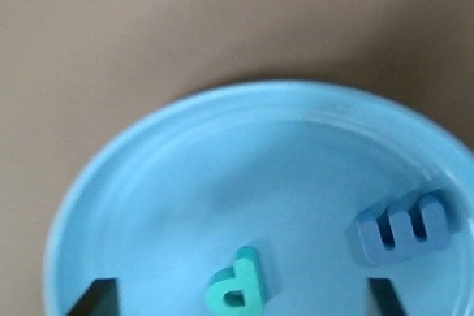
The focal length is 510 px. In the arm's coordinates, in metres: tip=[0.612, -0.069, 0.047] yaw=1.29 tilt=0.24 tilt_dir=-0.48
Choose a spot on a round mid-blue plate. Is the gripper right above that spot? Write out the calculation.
Round mid-blue plate: pixel (272, 165)
Going straight down, the gripper lands at: (255, 214)
Offset right in the image ≈ 0.008 m
Offset up in the image ≈ 0.023 m
Image right, in the arm's axes = (cos(yaw), sin(yaw)) = (cos(1.29), sin(1.29)) = (0.277, 0.961)
Image up, in the arm's axes = (-sin(yaw), cos(yaw)) = (-0.961, 0.277)
Move = offset right * image right + offset up * image up = 0.008 * (0.277, 0.961) + 0.023 * (-0.961, 0.277) = (-0.020, 0.014) m
Goal = tip + move = (0.612, -0.069) + (-0.020, 0.014) = (0.592, -0.055) m
Length of the move = sqrt((-0.020)^2 + 0.014^2) = 0.024 m
Lined up (within 0.02 m)? 0.024 >= 0.02, so no
